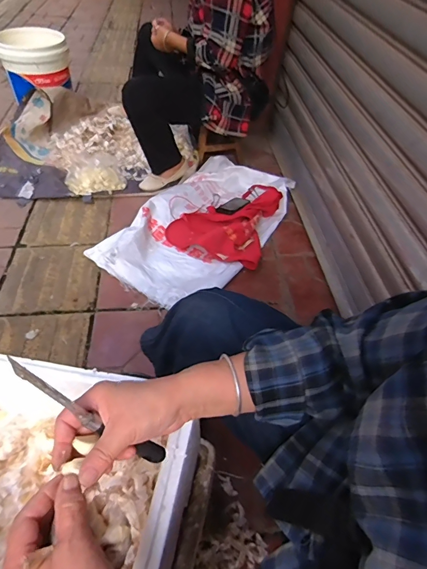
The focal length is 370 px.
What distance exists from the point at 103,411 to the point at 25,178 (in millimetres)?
1496

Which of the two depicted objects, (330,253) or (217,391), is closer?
(217,391)

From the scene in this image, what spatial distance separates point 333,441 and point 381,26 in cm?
105.4

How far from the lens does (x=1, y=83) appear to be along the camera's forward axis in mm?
2228

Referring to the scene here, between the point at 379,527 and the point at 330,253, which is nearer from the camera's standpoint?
the point at 379,527

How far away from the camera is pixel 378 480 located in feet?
0.82

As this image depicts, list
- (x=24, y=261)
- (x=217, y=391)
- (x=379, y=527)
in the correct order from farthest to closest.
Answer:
1. (x=24, y=261)
2. (x=217, y=391)
3. (x=379, y=527)

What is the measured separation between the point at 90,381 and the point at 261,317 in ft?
0.85

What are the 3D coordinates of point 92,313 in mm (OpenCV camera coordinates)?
(-366, 88, 1120)

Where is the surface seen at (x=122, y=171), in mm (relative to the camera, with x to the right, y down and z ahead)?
(-399, -495, 1626)

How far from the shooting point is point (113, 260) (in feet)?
3.92

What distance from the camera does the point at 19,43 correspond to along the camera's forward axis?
165.0 cm

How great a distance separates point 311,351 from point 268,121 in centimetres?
176.9

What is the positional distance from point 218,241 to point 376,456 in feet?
3.47

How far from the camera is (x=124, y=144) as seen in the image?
69.77 inches

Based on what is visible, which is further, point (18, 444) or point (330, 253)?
point (330, 253)

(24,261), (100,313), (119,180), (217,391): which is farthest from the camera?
(119,180)

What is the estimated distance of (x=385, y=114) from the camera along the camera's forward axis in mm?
935

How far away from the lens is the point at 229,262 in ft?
4.18

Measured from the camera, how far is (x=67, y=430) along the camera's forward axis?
13.45 inches

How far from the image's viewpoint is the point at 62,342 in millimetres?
1041

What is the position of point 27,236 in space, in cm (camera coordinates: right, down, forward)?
(-67.4, -17.6, 134.4)

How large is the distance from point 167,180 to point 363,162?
82.0 centimetres
